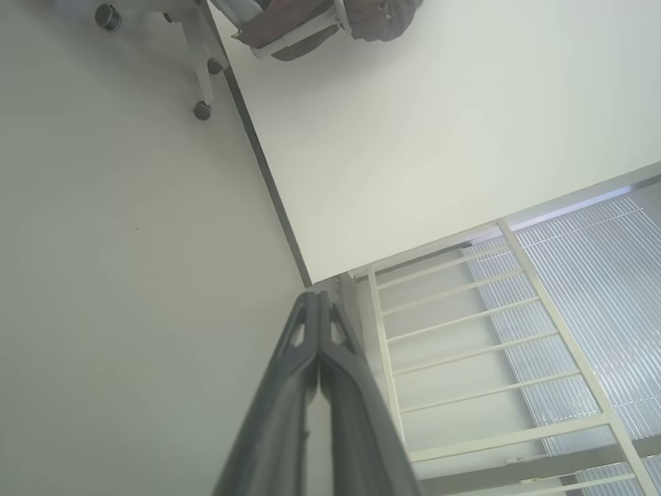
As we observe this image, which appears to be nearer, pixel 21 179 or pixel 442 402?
pixel 21 179

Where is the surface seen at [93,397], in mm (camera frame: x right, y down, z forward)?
(-407, 257, 564)

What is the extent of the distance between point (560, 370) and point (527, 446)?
1.012ft

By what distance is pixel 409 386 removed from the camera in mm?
1477

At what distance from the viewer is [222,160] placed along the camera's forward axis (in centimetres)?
121.7

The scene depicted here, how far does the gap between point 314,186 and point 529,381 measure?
112.4 cm

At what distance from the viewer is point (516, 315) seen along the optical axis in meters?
1.44

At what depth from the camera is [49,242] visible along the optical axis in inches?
22.90

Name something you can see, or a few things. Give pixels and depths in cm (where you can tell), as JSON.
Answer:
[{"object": "dark skirting", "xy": [273, 186], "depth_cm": 142.9}, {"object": "white wall", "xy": [438, 138]}]

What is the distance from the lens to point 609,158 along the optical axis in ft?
3.58

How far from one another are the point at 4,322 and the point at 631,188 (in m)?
2.21

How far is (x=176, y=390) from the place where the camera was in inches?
28.21

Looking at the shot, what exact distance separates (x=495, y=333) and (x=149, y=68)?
1629mm

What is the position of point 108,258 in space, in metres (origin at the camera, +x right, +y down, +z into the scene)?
(-0.455, 0.022, 0.676)

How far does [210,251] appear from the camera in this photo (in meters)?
0.98

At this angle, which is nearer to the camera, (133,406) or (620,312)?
(133,406)

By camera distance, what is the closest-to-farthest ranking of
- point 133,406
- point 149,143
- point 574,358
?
point 133,406 → point 149,143 → point 574,358

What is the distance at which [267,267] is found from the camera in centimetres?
124.0
